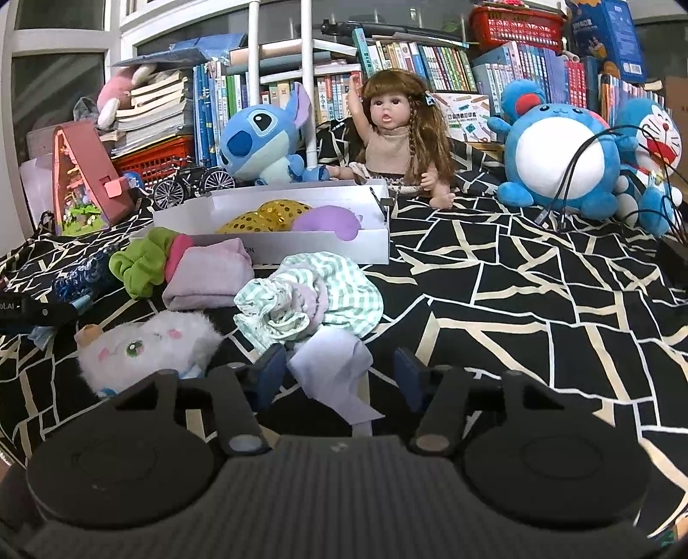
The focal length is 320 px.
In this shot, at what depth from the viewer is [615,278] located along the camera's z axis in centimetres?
23.6

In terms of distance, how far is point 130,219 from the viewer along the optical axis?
554 millimetres

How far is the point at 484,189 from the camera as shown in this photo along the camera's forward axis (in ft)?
1.611

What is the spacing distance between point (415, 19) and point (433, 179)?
1.940ft

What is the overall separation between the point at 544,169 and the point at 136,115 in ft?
2.557

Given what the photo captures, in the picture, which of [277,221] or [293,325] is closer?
[293,325]

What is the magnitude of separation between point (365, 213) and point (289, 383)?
11.58 inches

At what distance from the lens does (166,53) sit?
1.497ft

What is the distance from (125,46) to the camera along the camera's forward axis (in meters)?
0.640

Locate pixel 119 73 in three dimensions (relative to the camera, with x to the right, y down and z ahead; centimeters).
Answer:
(-52.0, -47.3, 50.8)

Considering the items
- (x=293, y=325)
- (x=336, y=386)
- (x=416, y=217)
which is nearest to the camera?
(x=336, y=386)

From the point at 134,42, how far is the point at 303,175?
812 mm

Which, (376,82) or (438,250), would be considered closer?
(438,250)

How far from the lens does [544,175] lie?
0.385 m

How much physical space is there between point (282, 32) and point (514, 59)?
609 mm

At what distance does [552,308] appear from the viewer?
0.687 ft

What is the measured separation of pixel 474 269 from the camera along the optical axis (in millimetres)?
275

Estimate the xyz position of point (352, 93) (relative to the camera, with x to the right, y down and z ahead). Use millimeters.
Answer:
(20, -297, 468)

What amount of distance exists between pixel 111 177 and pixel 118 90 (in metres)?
0.221

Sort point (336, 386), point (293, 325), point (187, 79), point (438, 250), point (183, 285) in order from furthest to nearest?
point (187, 79)
point (438, 250)
point (183, 285)
point (293, 325)
point (336, 386)

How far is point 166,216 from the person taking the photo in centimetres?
38.6

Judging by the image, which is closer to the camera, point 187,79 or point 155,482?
point 155,482

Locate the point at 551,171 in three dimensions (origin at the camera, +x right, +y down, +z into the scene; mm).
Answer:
(305, -148, 374)
